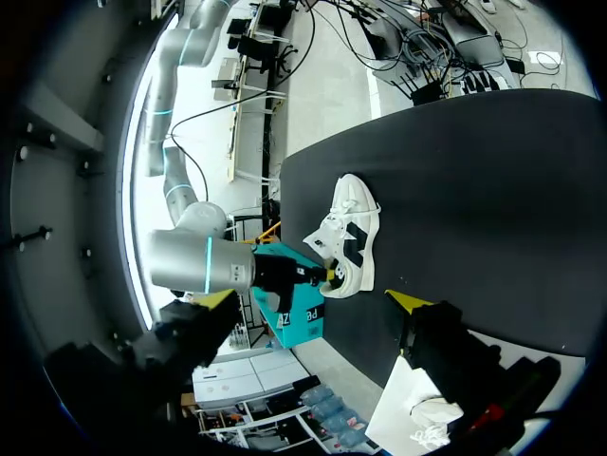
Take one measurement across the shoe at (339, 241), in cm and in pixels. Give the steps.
True size: about 28.2 cm
Endpoints: (335, 297), (346, 173)
Size in pixels = sqrt((346 - 335)^2 + (297 - 173)^2) = 124 px
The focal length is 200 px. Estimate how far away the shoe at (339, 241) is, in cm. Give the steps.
Distance from the camera = focal length * true size / size in pixels = 200 * 28.2 / 124 = 45.5 cm
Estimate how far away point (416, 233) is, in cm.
34.1
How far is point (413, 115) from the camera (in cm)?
31.4
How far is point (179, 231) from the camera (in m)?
0.291
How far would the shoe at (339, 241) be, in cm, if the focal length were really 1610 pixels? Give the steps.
Distance from the camera = focal length * true size / size in pixels = 1610 * 28.2 / 124 = 366.1 cm
